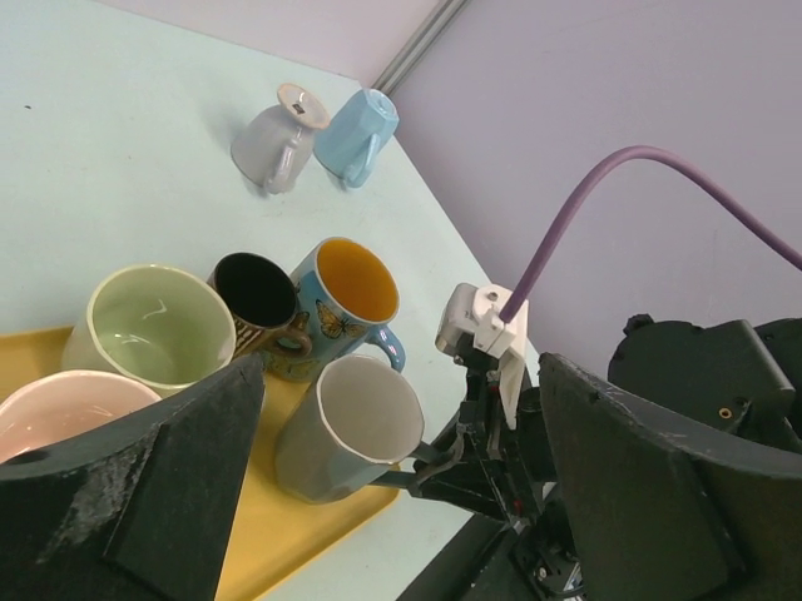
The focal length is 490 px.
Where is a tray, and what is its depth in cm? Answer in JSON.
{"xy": [280, 532], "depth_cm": 36.4}
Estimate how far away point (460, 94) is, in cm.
88.7
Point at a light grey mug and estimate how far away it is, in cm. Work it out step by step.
Location: (355, 425)
Opposite edges: (276, 452), (419, 404)
Span in pixels = √((419 - 276)² + (452 - 404)²) = 151 px
Physical span ≈ 11.3 cm
Depth = focal length × physical span / span in pixels = 490 × 11.3 / 151 = 36.7 cm
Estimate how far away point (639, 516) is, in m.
0.09
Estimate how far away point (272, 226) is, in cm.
54.4
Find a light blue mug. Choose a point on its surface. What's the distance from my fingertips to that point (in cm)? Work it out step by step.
Where the fingertips would meet: at (399, 362), depth ≈ 14.9 cm
Light blue mug: at (364, 125), depth ≈ 64.0 cm
Forward = object depth - fingertip depth = 64.0 - 14.9 = 49.1 cm
Right of the fingertips ≈ -5.2 cm
Down from the fingertips ≈ -25.2 cm
Straight-line distance = √(forward² + right² + down²) = √(49.1² + (-5.2)² + (-25.2)²) = 55.4 cm
